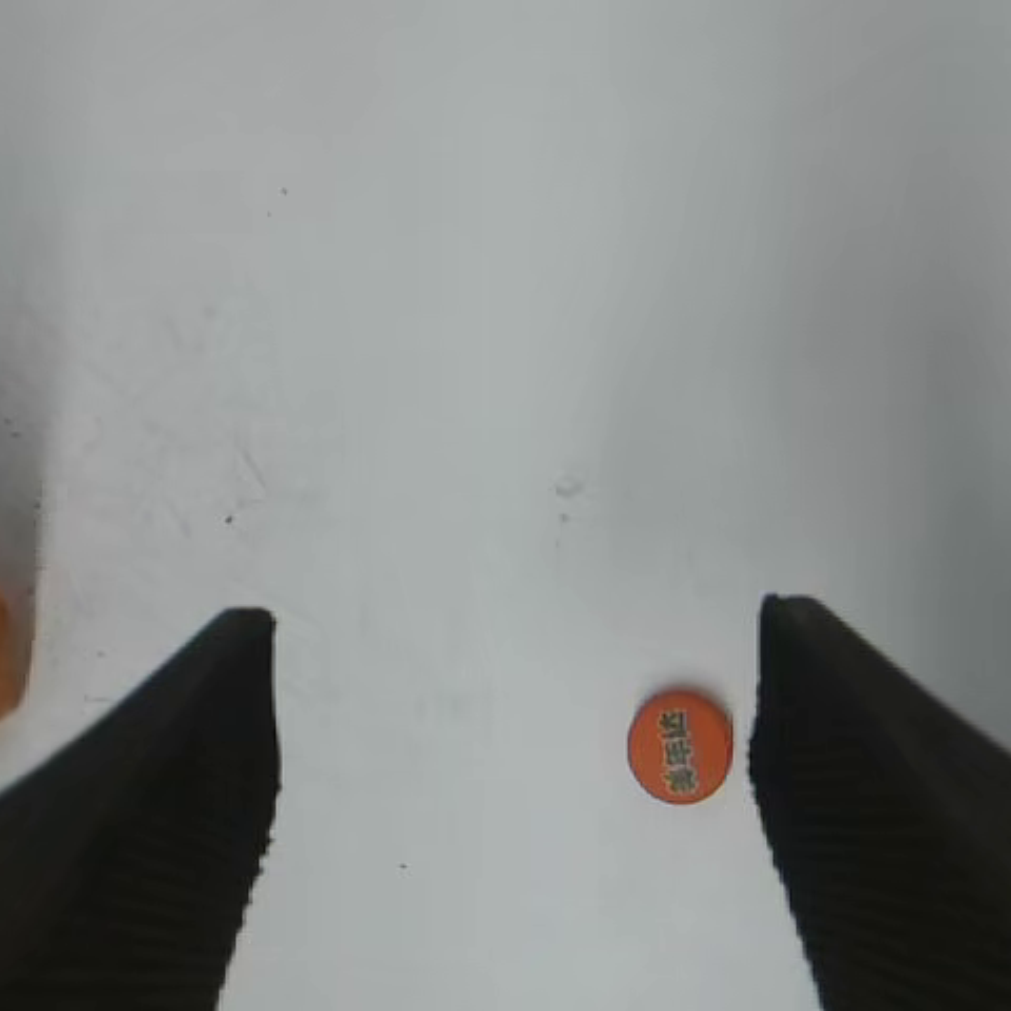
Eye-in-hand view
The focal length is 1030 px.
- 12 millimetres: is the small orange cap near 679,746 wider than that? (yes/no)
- Yes
